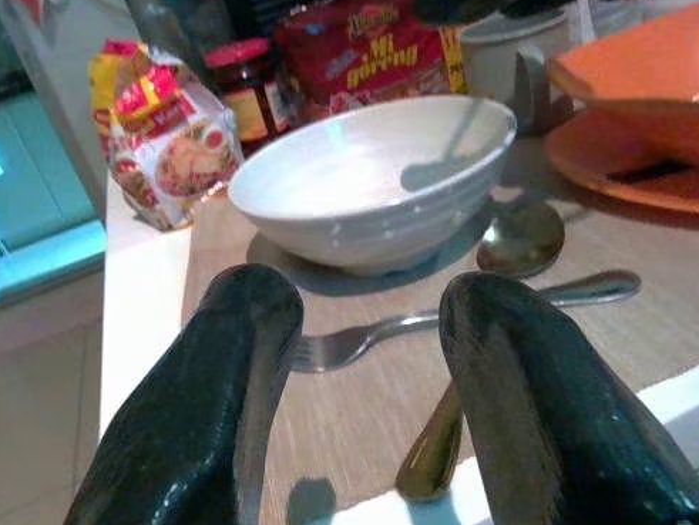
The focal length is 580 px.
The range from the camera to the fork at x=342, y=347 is 280 mm.
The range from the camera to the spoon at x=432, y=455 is 217 mm.
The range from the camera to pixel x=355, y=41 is 492 mm.
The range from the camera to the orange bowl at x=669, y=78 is 399 mm.
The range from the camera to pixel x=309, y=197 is 372 mm.
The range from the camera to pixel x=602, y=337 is 247 mm.
